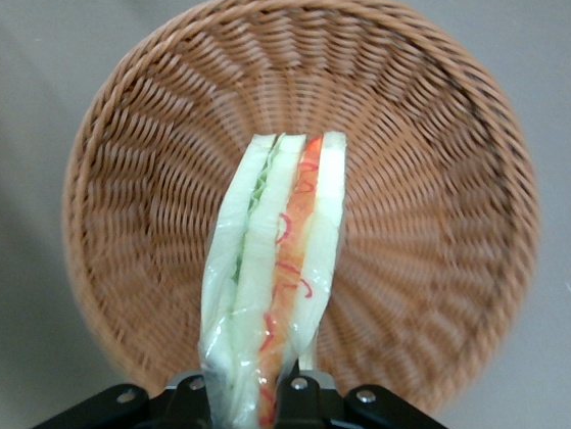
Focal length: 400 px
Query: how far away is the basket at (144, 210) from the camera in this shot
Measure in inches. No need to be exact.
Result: 11 inches
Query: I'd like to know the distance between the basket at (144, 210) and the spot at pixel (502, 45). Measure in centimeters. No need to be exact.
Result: 28 centimeters
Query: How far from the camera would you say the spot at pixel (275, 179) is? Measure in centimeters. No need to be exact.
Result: 17 centimeters
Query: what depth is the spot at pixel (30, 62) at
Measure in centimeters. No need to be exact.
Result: 30 centimeters
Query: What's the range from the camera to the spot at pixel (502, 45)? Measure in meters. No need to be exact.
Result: 0.27 meters
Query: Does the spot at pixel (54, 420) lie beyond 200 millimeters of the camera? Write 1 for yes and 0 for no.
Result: 0
